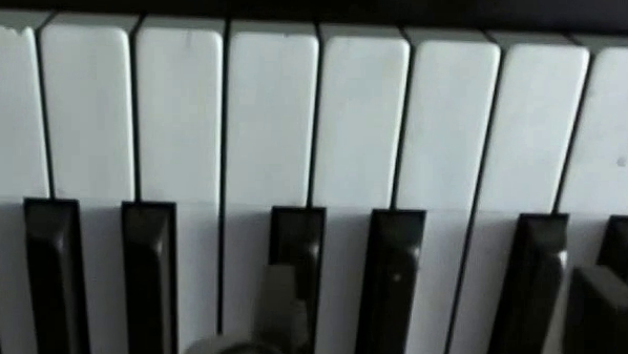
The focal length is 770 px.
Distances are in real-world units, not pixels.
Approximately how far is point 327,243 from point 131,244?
5.5 centimetres

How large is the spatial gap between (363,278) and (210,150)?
59 mm

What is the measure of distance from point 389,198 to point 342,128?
2.5 cm

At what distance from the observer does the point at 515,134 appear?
0.211 metres

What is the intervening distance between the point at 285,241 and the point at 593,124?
8.9cm

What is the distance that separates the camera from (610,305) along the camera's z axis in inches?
5.70

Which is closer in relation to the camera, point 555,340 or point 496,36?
point 496,36

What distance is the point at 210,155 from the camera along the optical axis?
0.207 meters

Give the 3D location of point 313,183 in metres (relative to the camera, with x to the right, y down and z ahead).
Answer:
(0.000, 0.002, 0.213)

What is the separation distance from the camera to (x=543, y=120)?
0.210 meters

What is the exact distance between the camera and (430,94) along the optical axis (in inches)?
8.07

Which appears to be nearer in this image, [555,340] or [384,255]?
[384,255]

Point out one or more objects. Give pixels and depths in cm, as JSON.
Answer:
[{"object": "keys", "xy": [361, 119], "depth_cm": 20.7}]

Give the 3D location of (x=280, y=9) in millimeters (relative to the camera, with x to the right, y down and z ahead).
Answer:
(-9, -45, 213)

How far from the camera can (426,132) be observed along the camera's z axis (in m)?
0.209

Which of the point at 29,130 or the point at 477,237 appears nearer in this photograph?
the point at 29,130

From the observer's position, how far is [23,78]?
0.640 ft

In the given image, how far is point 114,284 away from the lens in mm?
220
